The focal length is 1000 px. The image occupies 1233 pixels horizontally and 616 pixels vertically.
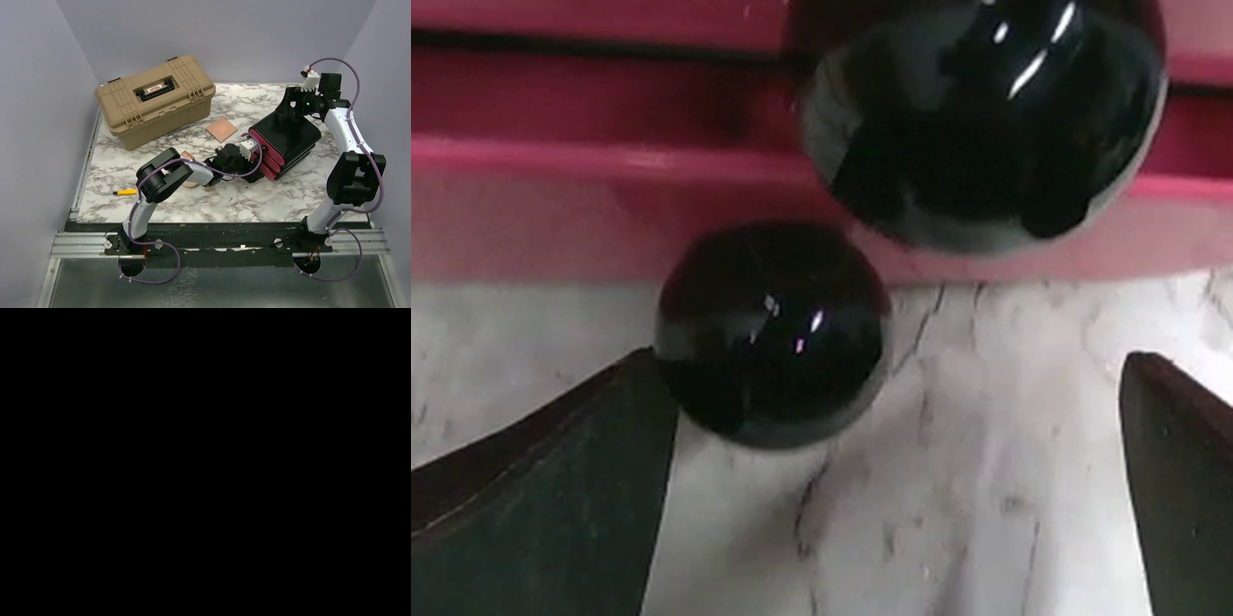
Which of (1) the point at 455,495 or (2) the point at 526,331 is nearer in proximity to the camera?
(1) the point at 455,495

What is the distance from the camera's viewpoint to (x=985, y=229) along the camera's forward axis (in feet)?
0.252

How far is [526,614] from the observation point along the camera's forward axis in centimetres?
10.3

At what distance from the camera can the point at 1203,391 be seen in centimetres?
12.1

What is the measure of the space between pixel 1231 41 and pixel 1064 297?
0.286 ft

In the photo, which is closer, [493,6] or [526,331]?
[493,6]

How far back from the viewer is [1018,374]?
0.180 m

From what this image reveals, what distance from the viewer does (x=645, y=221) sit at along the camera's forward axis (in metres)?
0.126

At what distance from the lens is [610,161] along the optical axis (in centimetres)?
11.1

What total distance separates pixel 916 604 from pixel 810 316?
68 mm

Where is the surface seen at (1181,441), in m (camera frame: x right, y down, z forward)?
(0.041, 0.015, 0.111)

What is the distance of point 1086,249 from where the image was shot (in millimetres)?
162

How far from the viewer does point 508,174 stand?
0.110 m

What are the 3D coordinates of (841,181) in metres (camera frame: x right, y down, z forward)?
(0.002, -0.010, 0.078)

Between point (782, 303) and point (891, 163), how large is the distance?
0.157ft

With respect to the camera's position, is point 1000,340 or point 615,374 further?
point 1000,340

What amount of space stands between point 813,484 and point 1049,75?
0.107 metres

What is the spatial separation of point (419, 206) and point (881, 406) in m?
0.082

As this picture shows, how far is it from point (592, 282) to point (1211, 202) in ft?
0.313

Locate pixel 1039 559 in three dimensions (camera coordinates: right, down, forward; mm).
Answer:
(38, 44, 174)

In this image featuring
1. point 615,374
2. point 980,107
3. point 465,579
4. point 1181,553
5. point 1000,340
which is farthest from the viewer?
point 1000,340

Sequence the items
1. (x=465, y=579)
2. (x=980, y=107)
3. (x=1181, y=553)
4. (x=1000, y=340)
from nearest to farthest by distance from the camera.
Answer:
(x=980, y=107) → (x=465, y=579) → (x=1181, y=553) → (x=1000, y=340)

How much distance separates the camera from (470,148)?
4.19 inches
